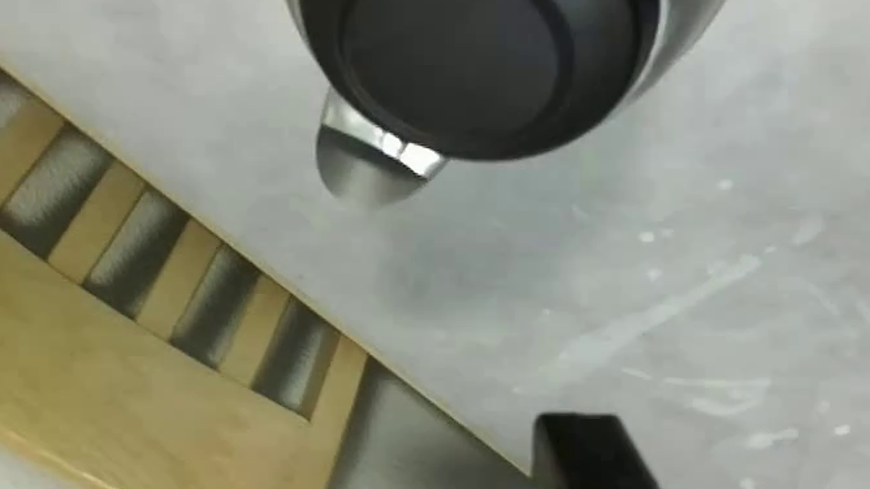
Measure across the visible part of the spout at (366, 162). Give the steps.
Physical span ≈ 3.4 cm
Edges: (318, 133), (414, 192)
Span in the image = √((414 - 318)² + (192 - 133)²) = 113 px
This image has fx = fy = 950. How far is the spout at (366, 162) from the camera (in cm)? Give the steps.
Distance = focal length · physical span / span in the image = 950 · 3.4 / 113 = 28.6 cm
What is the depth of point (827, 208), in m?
0.509
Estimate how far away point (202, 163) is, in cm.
56.0
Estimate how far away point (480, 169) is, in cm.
52.9
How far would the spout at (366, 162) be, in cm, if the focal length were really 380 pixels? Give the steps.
Distance = focal length · physical span / span in the image = 380 · 3.4 / 113 = 11.4 cm
